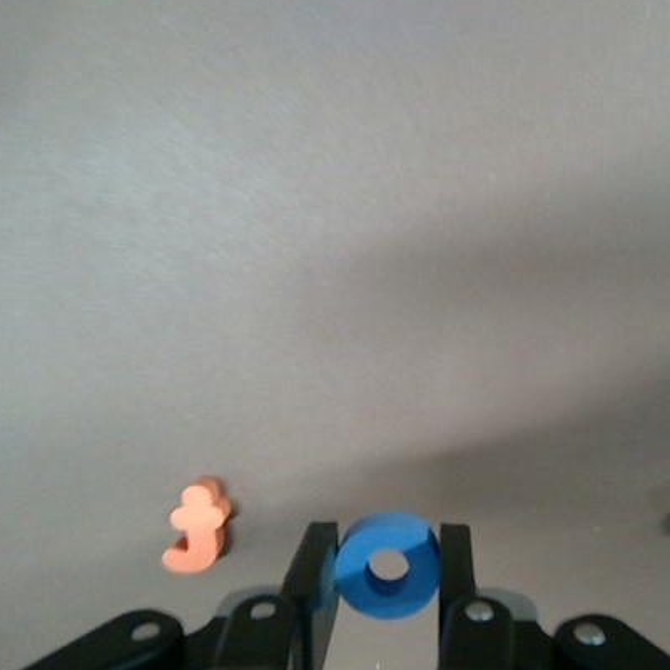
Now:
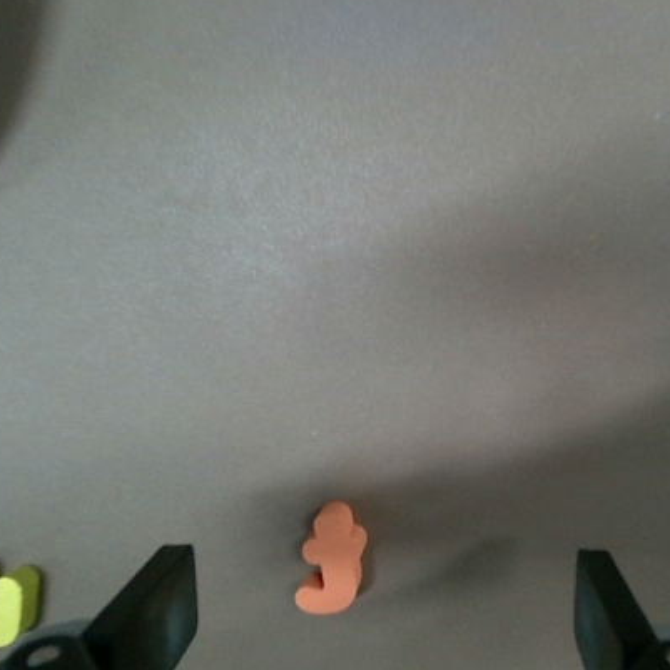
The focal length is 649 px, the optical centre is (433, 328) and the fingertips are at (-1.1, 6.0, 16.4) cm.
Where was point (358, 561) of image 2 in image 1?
[220, 529]
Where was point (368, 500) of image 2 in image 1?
[235, 477]
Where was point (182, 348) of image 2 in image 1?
[75, 335]
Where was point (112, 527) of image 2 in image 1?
out of view
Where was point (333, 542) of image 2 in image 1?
[199, 511]
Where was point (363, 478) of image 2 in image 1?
[232, 458]
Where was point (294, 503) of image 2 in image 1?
[168, 476]
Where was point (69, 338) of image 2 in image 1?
out of view
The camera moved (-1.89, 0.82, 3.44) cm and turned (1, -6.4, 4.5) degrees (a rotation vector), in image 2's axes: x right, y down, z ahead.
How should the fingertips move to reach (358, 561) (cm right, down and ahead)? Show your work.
In image 1: (220, 529)
Lens distortion: small
Without the rotation = (220, 529) rotated by (-1, 6.4, -4.5) degrees = (313, 549)
Parallax in x = 313 − 358 = -45 px
Pixels from centre = 313 − 433 = -120 px
Depth = (focal length × move right − pixels from centre × move ahead) / parallax = (649 × (-1.89) − (-120) × 3.44) / (-45) = (-1226.61 − (-412.8)) / (-45) = -813.81 / (-45) = 18.1 cm
Right of the camera = (x − centre x) × depth / focal length = (358 − 433) × 18.1 / 649 = -2.1 cm
Down from the camera = (y − centre y) × depth / focal length = (561 − 328) × 18.1 / 649 = 6.5 cm
Offset = (right, down, depth) − fingertips = (-2.1, 6.5, 18.1) − (-1.1, 6.0, 16.4) = (-1.0, 0.5, 1.7) cm
Would the fingertips close on that exact spot? no
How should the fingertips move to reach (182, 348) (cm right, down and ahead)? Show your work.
In image 1: (75, 335)
Lens distortion: small
Without the rotation = (75, 335) rotated by (-1, 6.4, -4.5) degrees = (166, 370)
Parallax in y = 370 − 348 = 22 px
Pixels from centre = 370 − 328 = 42 px
Depth = (focal length × move down − pixels from centre × move ahead) / parallax = (649 × 0.82 − 42 × 3.44) / 22 = (532.18 − 144.48) / 22 = 387.7 / 22 = 17.6 cm
Right of the camera = (x − centre x) × depth / focal length = (182 − 433) × 17.6 / 649 = -6.8 cm
Down from the camera = (y − centre y) × depth / focal length = (348 − 328) × 17.6 / 649 = 0.5 cm
Offset = (right, down, depth) − fingertips = (-6.8, 0.5, 17.6) − (-1.1, 6.0, 16.4) = (-5.7, -5.5, 1.2) cm
Would the fingertips close on that exact spot? no
